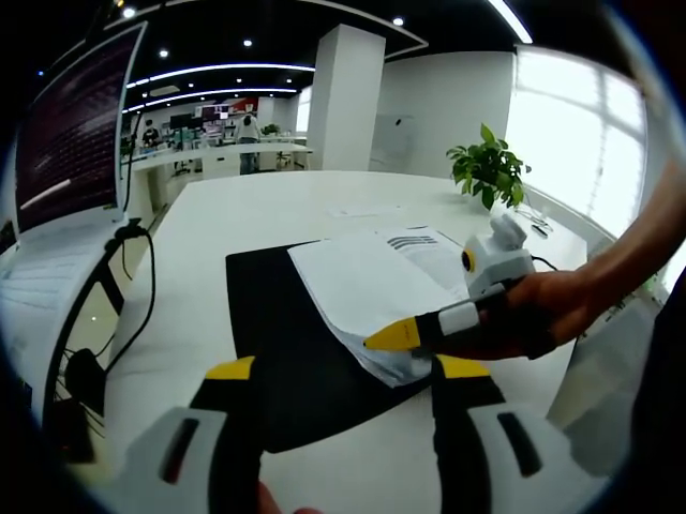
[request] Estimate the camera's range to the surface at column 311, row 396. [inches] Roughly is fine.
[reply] roughly 7 inches
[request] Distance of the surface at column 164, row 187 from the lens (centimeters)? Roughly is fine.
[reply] roughly 238 centimeters
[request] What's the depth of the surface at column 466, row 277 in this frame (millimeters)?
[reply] roughly 227 millimeters
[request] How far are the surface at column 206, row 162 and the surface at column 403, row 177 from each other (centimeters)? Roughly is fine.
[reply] roughly 184 centimeters
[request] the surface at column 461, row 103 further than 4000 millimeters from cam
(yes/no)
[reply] no
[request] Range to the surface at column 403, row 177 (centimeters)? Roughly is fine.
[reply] roughly 122 centimeters
